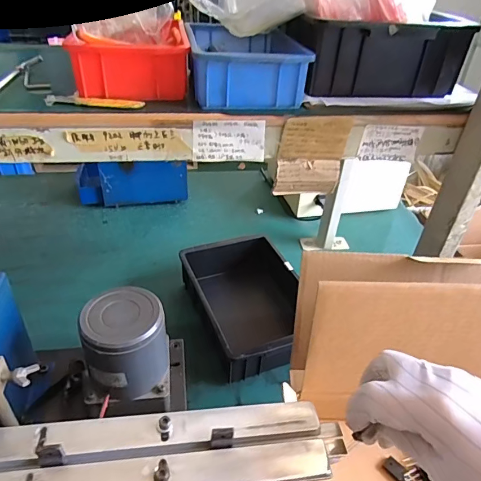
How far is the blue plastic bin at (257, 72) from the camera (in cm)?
51.4
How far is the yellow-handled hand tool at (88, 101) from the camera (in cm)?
44.4
